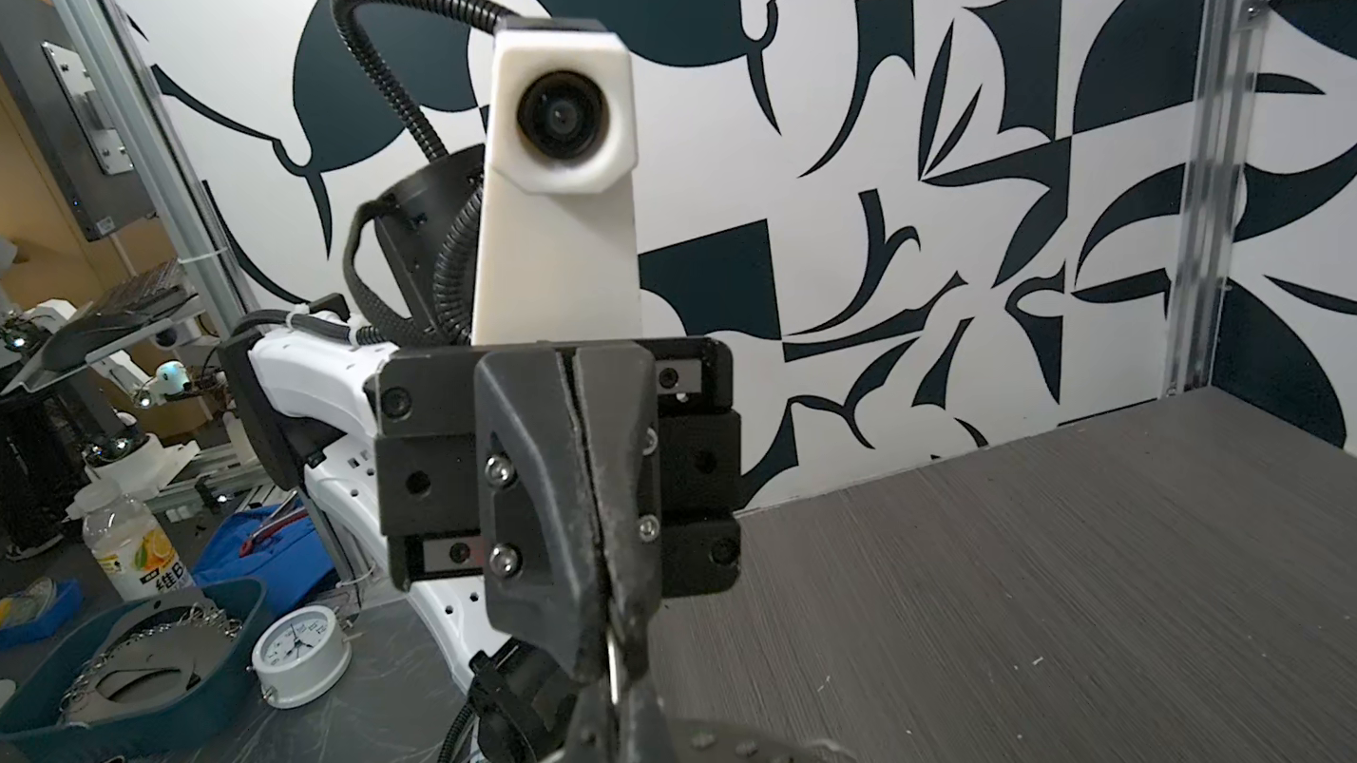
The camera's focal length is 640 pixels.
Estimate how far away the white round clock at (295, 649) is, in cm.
66.3
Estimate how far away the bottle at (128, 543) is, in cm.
68.4
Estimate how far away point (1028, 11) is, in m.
0.622
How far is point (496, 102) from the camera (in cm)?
14.8
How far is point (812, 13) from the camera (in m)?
0.606
